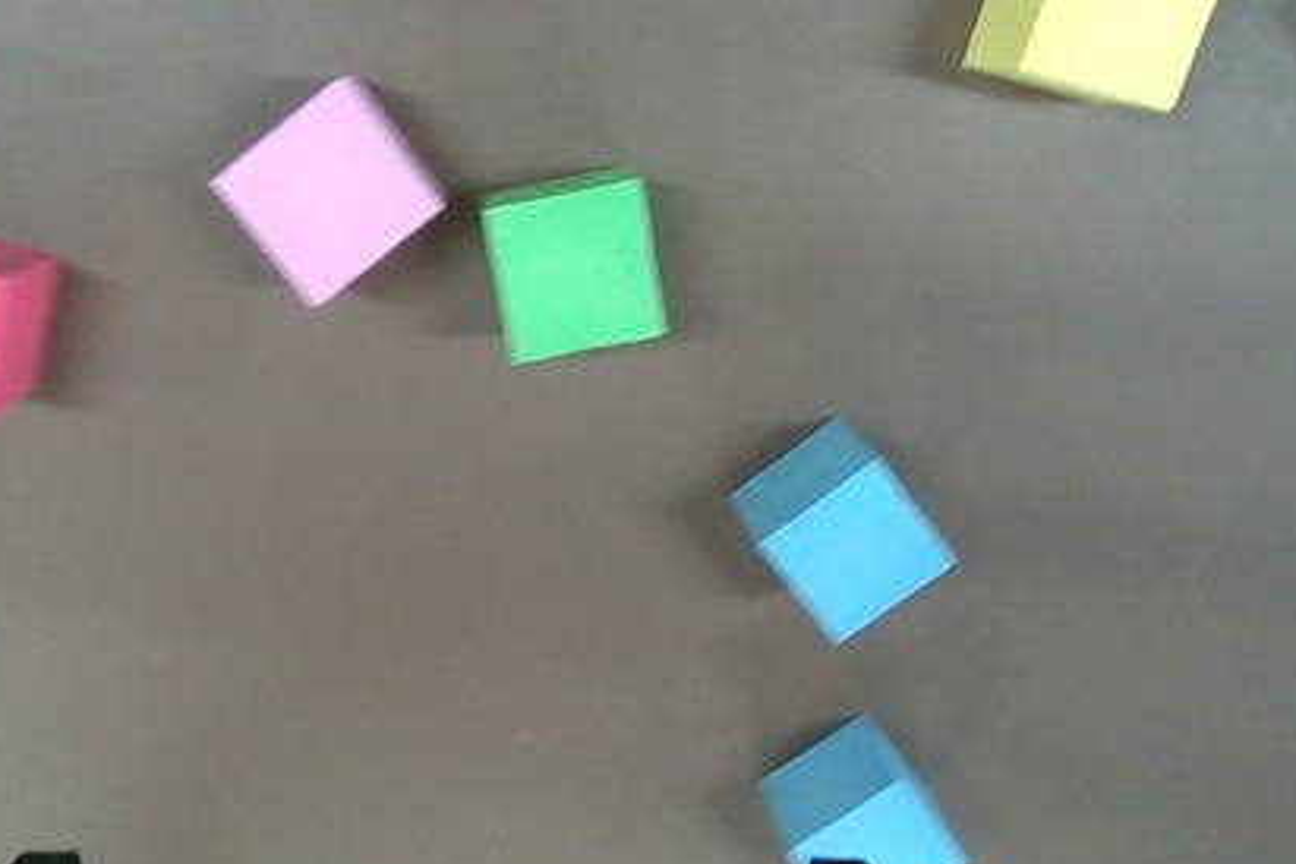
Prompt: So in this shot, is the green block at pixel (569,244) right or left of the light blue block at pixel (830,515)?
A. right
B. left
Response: B

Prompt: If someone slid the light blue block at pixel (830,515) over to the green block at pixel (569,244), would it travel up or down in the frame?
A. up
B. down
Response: A

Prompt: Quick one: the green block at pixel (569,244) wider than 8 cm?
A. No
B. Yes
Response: A

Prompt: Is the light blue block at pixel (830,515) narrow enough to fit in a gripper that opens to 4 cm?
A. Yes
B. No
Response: B

